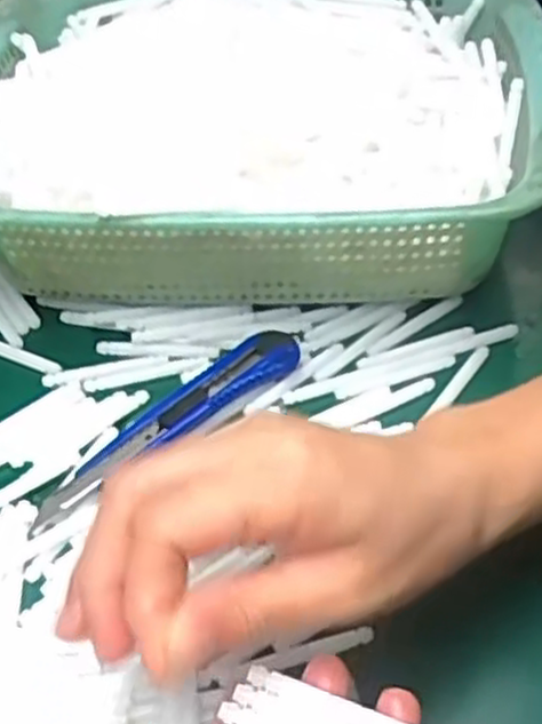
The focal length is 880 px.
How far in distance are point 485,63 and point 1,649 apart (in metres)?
0.36

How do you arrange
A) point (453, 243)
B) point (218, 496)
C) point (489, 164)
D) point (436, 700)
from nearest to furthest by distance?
1. point (218, 496)
2. point (436, 700)
3. point (453, 243)
4. point (489, 164)

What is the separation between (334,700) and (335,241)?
20.4 centimetres

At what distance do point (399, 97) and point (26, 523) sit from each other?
10.23 inches

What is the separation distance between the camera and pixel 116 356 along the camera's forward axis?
42.5 cm

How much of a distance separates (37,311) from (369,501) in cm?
25.8

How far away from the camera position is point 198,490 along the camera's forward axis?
234 millimetres

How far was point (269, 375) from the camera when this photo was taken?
397 millimetres

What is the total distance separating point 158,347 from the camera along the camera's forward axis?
425 millimetres

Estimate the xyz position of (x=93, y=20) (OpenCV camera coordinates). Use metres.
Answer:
(-0.101, -0.195, 0.523)

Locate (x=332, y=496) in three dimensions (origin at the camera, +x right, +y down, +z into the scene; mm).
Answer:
(17, 37, 235)

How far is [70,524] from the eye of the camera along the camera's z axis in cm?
35.7

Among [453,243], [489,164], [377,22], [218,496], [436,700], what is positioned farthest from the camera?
[377,22]

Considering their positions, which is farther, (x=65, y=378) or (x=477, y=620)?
(x=65, y=378)

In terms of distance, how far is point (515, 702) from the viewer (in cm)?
30.8

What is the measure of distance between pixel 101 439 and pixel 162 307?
7.8 cm

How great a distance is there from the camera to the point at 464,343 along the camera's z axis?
0.41 meters

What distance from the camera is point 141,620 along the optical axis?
0.23 meters

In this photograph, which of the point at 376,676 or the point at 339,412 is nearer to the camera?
the point at 376,676

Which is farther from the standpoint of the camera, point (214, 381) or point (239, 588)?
point (214, 381)

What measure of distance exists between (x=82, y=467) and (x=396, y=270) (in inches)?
6.47

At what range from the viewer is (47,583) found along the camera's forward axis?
343 millimetres

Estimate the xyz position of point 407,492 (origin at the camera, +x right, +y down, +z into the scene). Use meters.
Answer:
(0.039, 0.038, 0.250)
